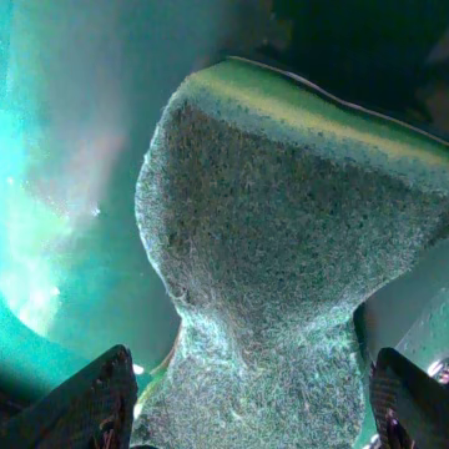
The sponge at <286, 225> is the target. How far do I shift sideways and vertically to align? Report lengths in cm. Roughly is fine.
Shift it 1cm to the right and 4cm up.
The sponge at <286, 225> — depth? Report lengths in cm. Roughly is fine.
It's about 8cm away.
